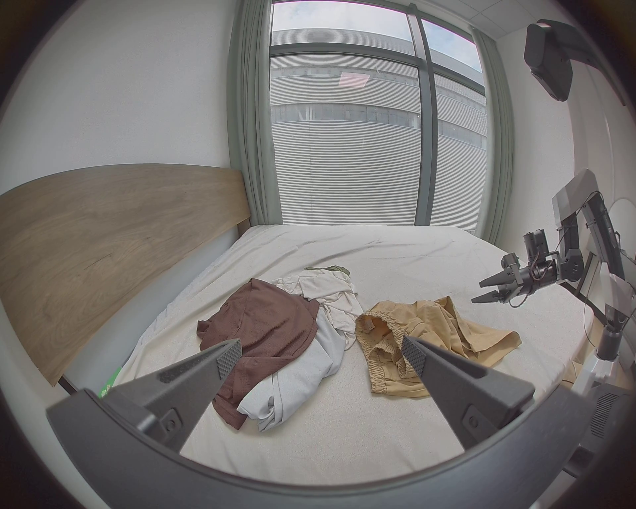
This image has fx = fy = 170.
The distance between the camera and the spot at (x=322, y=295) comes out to 49.5cm.
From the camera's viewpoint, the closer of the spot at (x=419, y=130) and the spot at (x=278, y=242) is the spot at (x=278, y=242).
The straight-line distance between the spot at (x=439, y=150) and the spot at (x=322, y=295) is 171.1cm.
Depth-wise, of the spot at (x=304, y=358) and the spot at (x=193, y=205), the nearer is the spot at (x=304, y=358).
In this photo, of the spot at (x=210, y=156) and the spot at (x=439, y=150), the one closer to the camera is the spot at (x=210, y=156).
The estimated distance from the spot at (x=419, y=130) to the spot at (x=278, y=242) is 162.9cm.
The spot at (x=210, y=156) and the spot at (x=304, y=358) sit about 119.5cm from each other.
